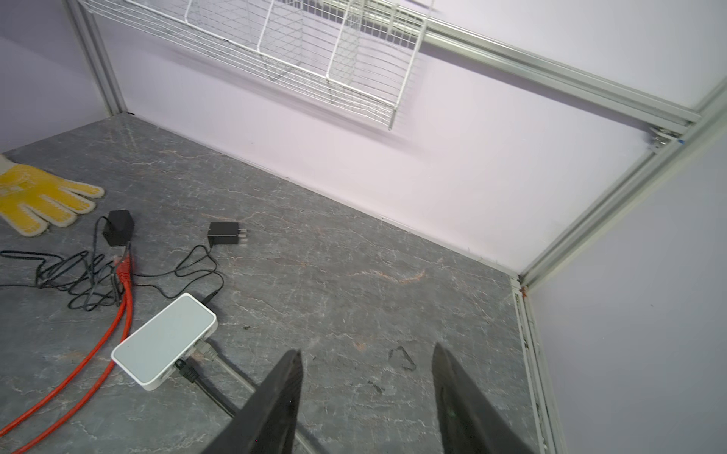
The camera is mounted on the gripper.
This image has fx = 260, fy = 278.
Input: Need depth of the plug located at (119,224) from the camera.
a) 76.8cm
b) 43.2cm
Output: b
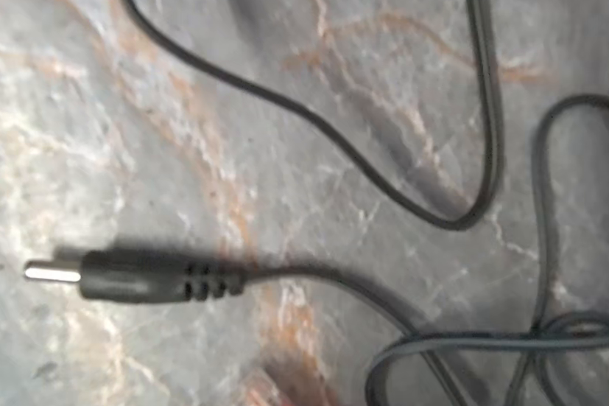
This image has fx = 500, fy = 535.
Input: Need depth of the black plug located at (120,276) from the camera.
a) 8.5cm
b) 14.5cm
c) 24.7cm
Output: a
